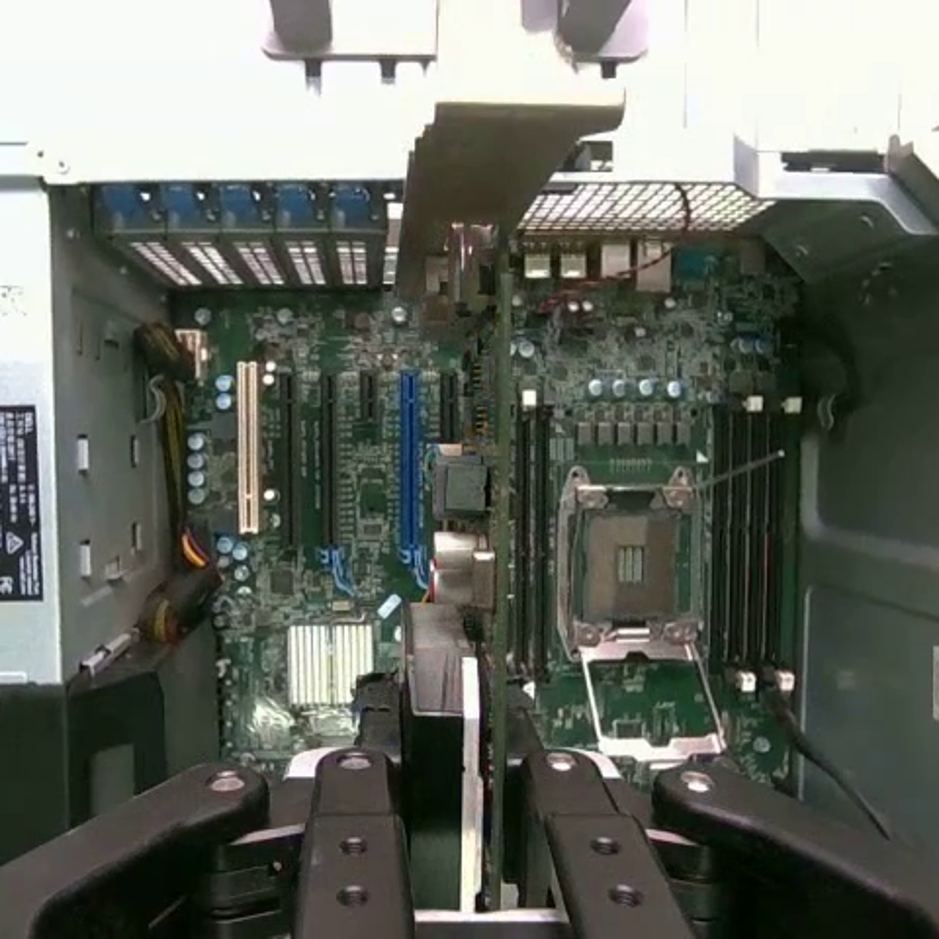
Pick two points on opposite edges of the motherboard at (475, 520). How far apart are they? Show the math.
Physical span ≈ 30.8 cm
Opposite edges: (207, 529), (793, 511)
Span in the image = √((793 - 207)² + (529 - 511)²) = 586 px
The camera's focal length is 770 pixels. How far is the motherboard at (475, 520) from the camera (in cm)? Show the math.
Distance = focal length · physical span / span in the image = 770 · 30.8 / 586 = 40.5 cm
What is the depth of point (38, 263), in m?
0.25
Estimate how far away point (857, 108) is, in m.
0.42
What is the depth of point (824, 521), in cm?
39.1
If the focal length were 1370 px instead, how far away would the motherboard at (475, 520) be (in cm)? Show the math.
Distance = focal length · physical span / span in the image = 1370 · 30.8 / 586 = 72.0 cm
